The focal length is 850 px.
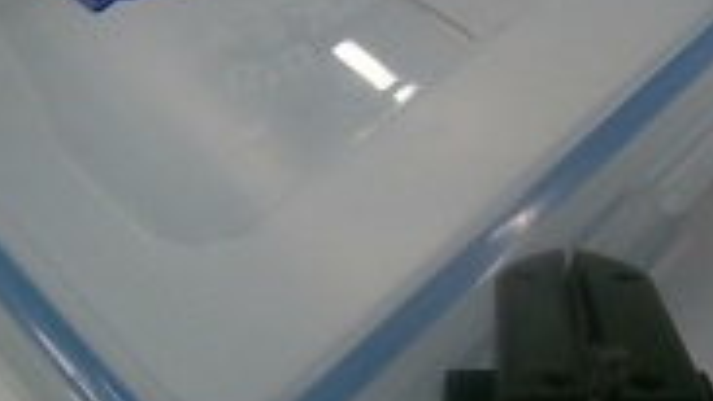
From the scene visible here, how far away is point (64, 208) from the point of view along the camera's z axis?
12.4cm

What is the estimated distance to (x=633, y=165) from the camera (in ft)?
0.347

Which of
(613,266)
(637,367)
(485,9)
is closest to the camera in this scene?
(637,367)

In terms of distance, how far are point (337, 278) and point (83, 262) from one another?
35 mm

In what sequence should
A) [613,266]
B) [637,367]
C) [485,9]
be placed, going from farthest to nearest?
1. [485,9]
2. [613,266]
3. [637,367]

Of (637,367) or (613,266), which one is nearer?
(637,367)

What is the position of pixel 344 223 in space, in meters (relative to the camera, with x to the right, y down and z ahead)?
(-0.001, 0.003, 0.116)

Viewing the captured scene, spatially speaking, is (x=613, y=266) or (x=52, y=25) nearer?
(x=613, y=266)

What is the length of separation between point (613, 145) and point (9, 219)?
0.275 feet

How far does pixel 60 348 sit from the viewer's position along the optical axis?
0.113m

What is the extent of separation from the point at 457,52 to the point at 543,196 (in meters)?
0.034

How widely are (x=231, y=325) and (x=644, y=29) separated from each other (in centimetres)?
7.3

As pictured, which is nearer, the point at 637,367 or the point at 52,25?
the point at 637,367

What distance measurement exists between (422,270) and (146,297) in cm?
3.7

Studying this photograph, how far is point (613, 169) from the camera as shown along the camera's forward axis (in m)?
0.102

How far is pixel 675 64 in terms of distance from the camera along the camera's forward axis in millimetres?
120

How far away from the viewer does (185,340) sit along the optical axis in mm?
112

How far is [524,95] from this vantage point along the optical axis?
12.1 cm

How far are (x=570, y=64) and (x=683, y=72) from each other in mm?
16

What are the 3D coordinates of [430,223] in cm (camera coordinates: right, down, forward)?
(1.0, 0.3, 11.3)

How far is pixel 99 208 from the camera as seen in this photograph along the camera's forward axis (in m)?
0.123

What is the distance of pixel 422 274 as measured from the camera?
0.358 ft

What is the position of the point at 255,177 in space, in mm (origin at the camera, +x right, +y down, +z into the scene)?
(-13, -3, 120)
